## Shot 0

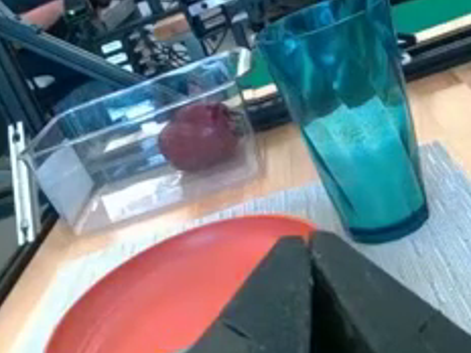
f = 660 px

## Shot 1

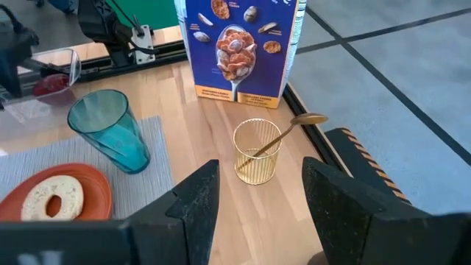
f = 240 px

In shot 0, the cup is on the right.
